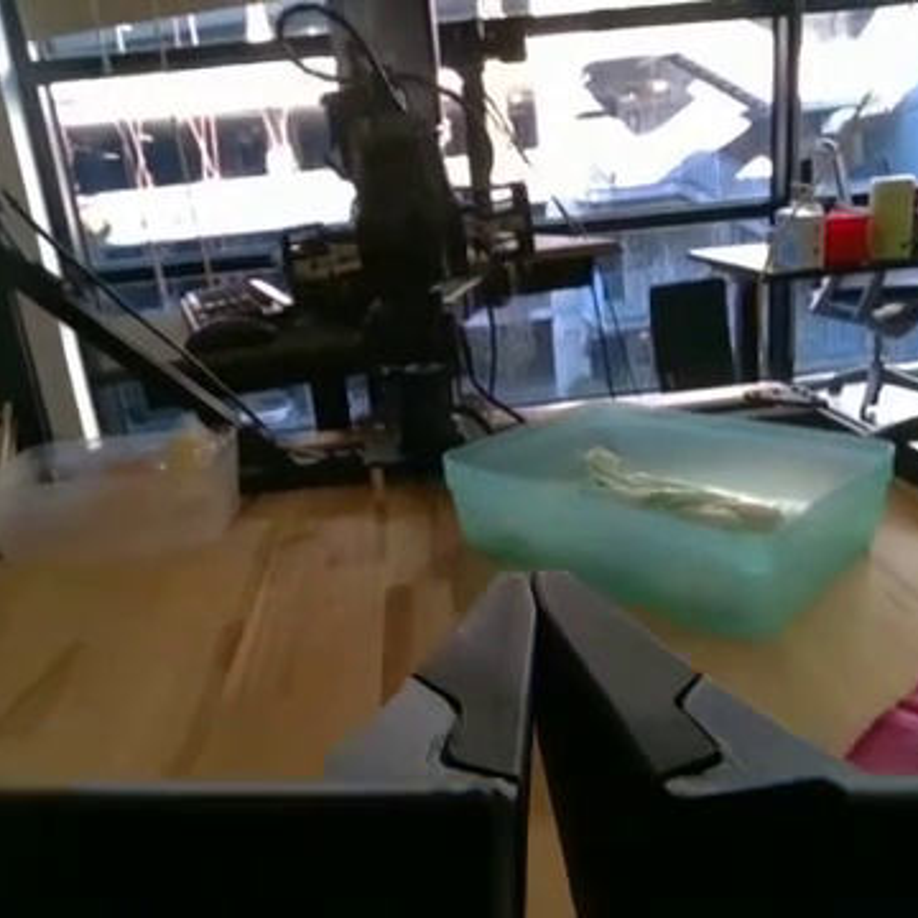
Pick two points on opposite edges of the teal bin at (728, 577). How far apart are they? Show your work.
Physical size: about 27.1 cm
Edges: (453, 492), (868, 544)
Size in pixels = sqrt((868 - 453)^2 + (544 - 492)^2) = 418 px
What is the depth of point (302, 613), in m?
0.531
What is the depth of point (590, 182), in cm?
354.0
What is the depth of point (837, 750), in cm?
36.4
